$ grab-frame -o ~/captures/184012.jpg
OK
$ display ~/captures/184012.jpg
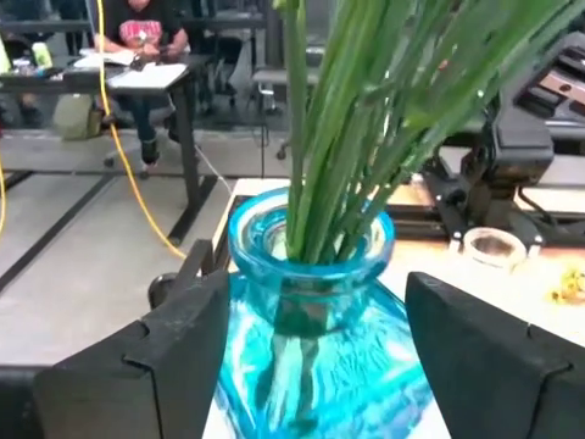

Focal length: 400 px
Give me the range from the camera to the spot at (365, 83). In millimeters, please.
83 millimetres
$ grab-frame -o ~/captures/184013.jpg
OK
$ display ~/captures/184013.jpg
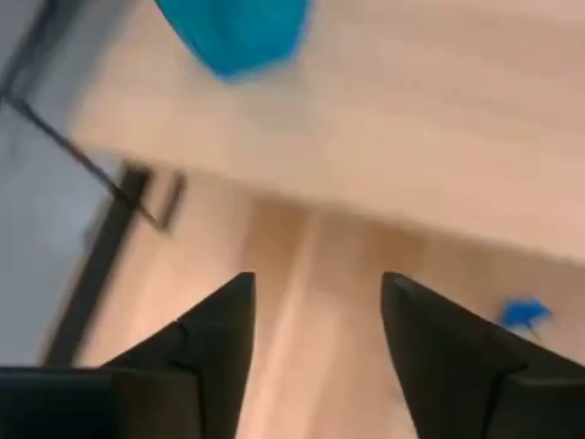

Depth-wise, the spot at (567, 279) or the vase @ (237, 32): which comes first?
the vase @ (237, 32)
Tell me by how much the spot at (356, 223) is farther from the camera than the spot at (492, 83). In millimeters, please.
136 millimetres
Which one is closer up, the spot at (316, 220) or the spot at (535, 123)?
the spot at (535, 123)
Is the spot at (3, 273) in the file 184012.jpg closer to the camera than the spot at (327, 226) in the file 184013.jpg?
no
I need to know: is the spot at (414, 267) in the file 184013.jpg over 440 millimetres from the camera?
no
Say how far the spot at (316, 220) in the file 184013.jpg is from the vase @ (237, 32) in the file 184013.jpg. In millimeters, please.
183 millimetres
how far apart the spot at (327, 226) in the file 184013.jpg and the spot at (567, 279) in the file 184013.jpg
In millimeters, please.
180 millimetres
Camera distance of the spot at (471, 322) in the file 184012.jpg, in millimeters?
77 millimetres
